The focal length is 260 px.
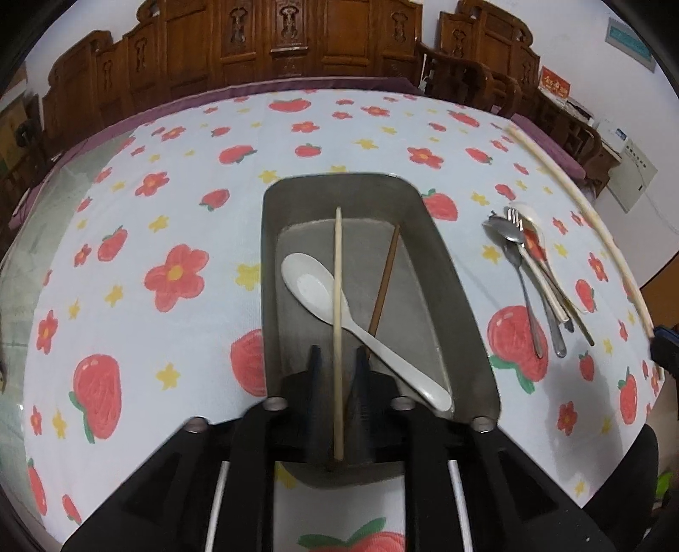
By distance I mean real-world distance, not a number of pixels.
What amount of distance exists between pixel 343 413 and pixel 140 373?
16.1 centimetres

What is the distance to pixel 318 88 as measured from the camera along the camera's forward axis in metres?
0.745

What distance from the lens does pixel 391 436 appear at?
0.225 ft

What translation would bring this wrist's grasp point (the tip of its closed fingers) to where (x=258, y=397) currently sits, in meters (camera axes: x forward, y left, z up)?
(0.029, 0.054, -0.039)

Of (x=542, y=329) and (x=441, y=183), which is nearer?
(x=542, y=329)

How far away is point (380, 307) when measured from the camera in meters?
0.198

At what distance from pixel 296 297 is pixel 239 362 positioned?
0.063 meters

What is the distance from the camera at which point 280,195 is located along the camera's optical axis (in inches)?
7.70

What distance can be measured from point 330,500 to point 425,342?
0.133 metres

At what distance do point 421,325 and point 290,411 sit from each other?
140mm

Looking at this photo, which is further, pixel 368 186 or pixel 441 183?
pixel 441 183

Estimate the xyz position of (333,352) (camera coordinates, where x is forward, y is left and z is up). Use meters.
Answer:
(0.177, 0.004, -0.044)

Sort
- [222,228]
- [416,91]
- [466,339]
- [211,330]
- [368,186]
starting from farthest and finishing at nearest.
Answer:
[416,91] > [222,228] > [368,186] > [211,330] > [466,339]

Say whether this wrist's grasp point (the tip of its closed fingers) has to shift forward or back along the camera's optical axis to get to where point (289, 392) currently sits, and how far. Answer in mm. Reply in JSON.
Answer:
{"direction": "back", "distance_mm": 41}

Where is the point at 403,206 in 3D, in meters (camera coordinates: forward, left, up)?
(0.216, -0.057, 0.072)

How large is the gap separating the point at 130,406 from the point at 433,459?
0.213 meters

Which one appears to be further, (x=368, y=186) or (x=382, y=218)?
(x=382, y=218)

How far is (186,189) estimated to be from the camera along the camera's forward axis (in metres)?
0.262

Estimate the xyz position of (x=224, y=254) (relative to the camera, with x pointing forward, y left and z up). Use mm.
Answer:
(216, 102, 30)

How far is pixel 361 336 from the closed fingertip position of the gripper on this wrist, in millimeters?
50

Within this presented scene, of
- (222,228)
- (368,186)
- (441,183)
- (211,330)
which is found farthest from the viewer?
(441,183)

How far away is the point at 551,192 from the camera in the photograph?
338mm

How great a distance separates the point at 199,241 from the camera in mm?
222

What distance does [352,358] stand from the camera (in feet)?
0.573

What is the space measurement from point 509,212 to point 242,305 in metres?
0.304

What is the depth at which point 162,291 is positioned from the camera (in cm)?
19.3

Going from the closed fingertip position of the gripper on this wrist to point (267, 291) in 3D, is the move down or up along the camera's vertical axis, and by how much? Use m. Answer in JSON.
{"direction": "up", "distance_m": 0.033}
